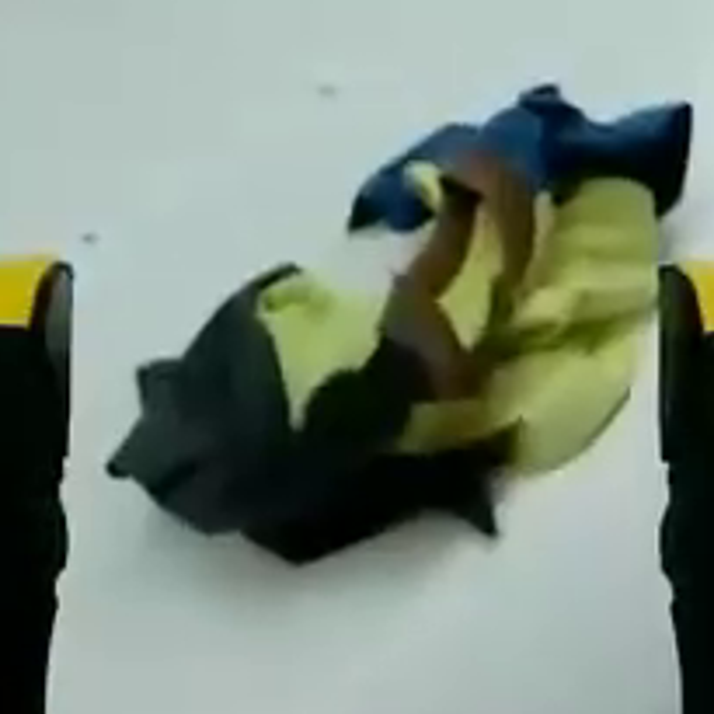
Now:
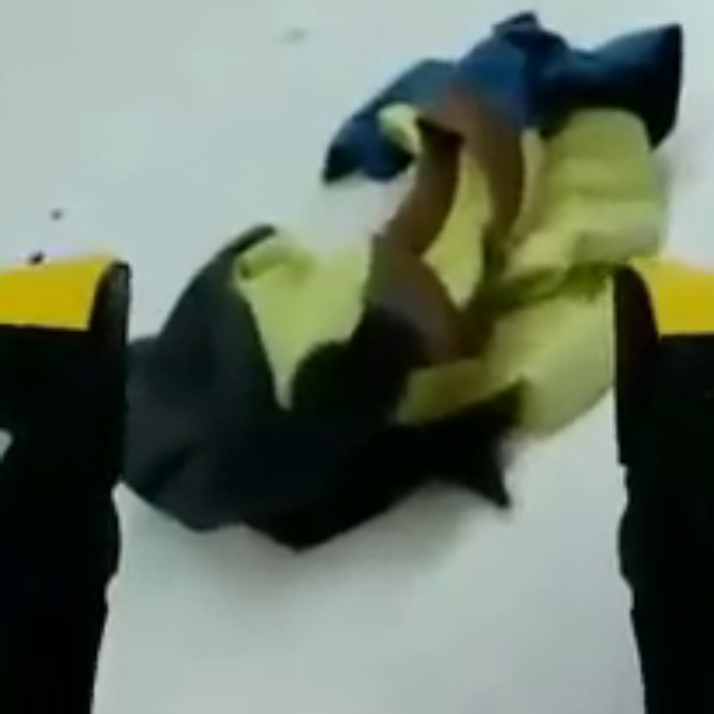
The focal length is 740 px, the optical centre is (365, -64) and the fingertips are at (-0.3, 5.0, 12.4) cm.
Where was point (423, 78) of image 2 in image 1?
[447, 139]
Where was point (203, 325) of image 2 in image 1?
[225, 350]
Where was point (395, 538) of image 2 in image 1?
[389, 557]
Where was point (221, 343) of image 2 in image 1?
[240, 366]
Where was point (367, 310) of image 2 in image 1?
[382, 344]
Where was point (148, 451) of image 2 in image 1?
[164, 460]
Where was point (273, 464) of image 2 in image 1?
[281, 480]
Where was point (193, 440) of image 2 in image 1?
[207, 453]
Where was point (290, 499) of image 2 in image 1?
[297, 511]
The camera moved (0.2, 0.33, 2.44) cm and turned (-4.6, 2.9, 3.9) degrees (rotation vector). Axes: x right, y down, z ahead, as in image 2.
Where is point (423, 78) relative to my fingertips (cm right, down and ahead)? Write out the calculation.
Same point in image 1: (447, 139)
Lens distortion: small
With the camera's turn undone = (447, 139) rotated by (4.6, -2.9, -3.9) degrees = (419, 71)
Shift in y = 71 - 78 = -7 px, too small to triangulate
Estimated depth: about 37.5 cm
Right of the camera = (x - centre x) * depth / focal length = (423 - 365) * 37.5 / 740 = 2.9 cm
Down from the camera = (y - centre y) * depth / focal length = (78 - (-64)) * 37.5 / 740 = 7.2 cm
From the fingertips = (right, down, depth) - fingertips = (2.9, 7.2, 37.5) - (-0.3, 5.0, 12.4) = (3.2, 2.2, 25.1) cm
Between the fingers? no
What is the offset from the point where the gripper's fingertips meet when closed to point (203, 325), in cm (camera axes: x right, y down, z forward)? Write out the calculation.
Same point in image 1: (225, 350)
Lens distortion: too large to triangulate
Estimated depth: about 23.6 cm
Right of the camera: about -5.8 cm
Down from the camera: about 14.1 cm
From the fingertips = (right, down, depth) - fingertips = (-5.8, 14.1, 23.6) - (-0.3, 5.0, 12.4) = (-5.5, 9.1, 11.2) cm
Between the fingers? no
